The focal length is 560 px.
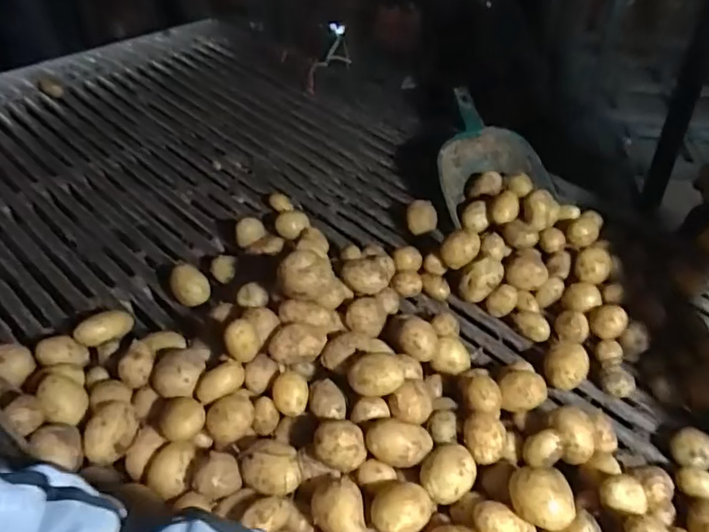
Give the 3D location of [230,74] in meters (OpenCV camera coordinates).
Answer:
(-0.275, -0.431, 1.310)

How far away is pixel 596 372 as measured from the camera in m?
0.663

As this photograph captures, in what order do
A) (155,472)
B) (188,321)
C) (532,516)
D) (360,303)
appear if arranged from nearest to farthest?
(532,516), (155,472), (360,303), (188,321)

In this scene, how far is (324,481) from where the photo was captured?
53.7 cm

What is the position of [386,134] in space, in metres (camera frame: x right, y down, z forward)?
(0.066, -0.258, 1.107)

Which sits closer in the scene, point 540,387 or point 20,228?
point 540,387

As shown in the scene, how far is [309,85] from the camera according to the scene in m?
1.232

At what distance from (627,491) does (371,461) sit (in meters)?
0.245

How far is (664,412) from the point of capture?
0.636 m

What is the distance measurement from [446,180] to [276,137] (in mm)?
382

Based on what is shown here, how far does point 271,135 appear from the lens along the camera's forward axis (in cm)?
112.3

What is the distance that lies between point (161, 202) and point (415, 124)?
1.582 ft

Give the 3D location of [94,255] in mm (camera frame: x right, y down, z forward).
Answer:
(-390, -15, 888)

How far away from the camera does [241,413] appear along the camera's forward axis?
57.2 centimetres

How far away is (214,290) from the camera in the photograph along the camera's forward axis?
31.54 inches

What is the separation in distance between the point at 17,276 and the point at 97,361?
24.4 centimetres

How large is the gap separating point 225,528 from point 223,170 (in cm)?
77.1

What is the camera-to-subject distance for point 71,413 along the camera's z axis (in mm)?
598

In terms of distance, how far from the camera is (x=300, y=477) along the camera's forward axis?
1.767ft

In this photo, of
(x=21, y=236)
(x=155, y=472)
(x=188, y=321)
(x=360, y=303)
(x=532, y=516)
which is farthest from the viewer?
(x=21, y=236)

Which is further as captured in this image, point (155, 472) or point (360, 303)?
point (360, 303)

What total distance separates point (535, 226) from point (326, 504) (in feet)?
1.579

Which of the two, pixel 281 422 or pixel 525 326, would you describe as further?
pixel 525 326
